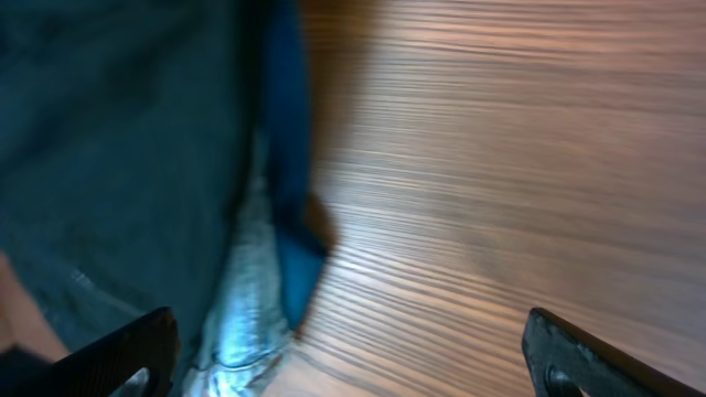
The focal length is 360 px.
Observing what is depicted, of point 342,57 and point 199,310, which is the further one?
point 199,310

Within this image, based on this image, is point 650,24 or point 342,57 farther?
point 342,57

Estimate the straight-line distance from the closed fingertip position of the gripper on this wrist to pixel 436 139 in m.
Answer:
0.125

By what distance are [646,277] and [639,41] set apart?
0.112 meters

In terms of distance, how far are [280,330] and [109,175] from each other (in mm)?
159

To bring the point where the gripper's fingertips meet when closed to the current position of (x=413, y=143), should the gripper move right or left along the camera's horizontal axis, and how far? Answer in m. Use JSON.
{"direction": "right", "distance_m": 0.033}

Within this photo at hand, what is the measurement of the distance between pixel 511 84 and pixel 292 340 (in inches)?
9.42

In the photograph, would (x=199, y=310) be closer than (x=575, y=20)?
No

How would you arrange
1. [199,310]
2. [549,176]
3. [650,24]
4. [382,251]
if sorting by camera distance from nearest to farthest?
[650,24], [549,176], [382,251], [199,310]

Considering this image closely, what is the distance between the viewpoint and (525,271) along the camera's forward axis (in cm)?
19.8

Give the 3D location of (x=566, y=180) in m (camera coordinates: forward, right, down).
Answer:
(0.175, 0.105, -0.009)

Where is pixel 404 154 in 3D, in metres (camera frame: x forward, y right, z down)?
(0.201, 0.028, -0.025)

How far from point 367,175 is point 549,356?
5.70 inches

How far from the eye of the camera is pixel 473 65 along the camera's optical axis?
0.567ft

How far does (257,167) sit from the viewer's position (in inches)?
8.46

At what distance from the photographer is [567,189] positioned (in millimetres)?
176

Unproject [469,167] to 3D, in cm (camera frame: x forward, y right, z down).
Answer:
(19.0, 6.1, -1.7)

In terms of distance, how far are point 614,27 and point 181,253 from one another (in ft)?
0.890

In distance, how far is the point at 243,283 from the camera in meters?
0.231

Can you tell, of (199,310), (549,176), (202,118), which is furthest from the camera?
(199,310)

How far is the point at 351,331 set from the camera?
0.260 metres

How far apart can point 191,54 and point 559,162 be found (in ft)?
0.661

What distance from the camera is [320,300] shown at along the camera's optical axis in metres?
0.261

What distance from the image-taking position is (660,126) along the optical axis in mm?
154

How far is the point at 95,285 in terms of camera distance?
27.7 cm

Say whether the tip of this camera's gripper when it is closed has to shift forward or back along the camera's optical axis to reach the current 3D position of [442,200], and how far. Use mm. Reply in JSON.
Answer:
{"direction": "forward", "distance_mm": 106}

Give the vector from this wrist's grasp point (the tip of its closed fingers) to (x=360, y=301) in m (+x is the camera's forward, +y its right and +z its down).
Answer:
(0.153, 0.005, 0.037)
